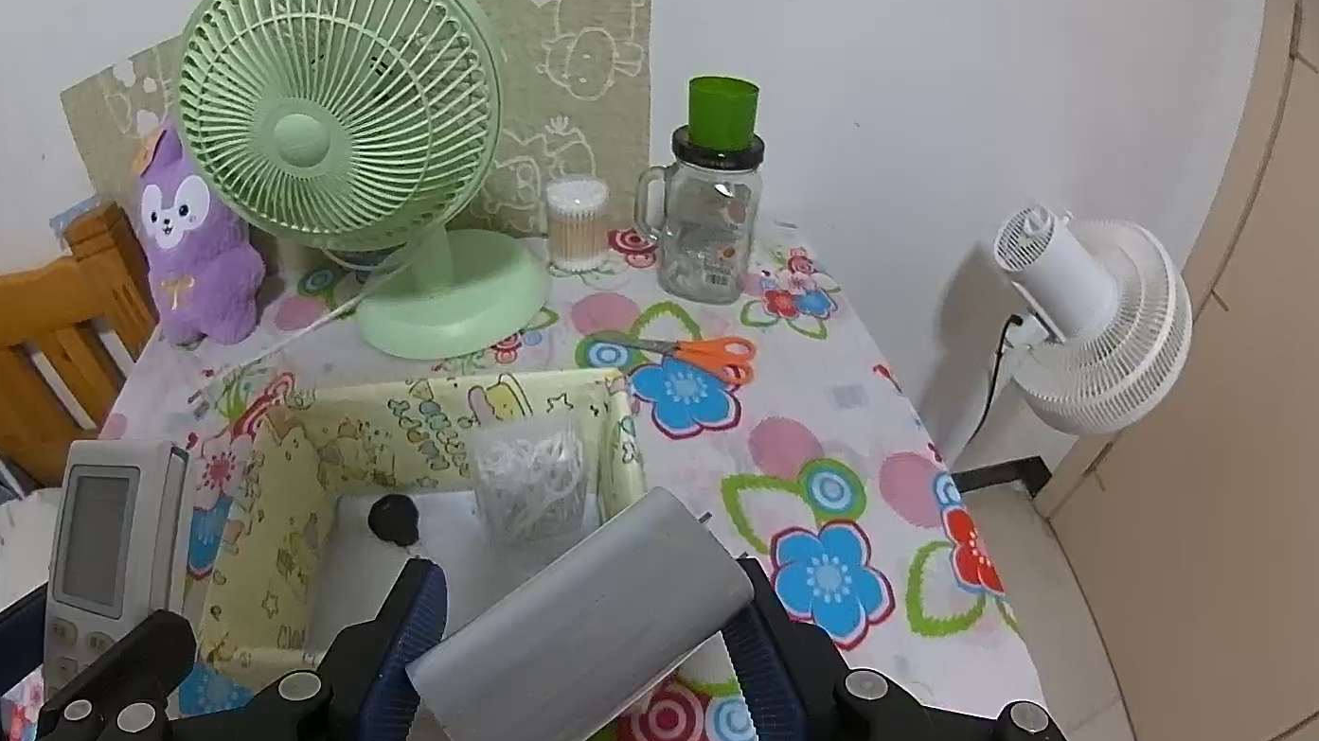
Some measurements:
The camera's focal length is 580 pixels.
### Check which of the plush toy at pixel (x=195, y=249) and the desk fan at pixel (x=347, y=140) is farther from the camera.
the plush toy

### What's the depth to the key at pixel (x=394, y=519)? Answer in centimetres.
approx. 34.1 centimetres

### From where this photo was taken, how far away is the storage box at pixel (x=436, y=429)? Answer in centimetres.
approx. 31.4 centimetres

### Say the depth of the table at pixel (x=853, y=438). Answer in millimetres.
approx. 387 millimetres

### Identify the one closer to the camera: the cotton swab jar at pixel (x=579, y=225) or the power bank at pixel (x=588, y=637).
the power bank

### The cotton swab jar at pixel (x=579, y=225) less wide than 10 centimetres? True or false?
true

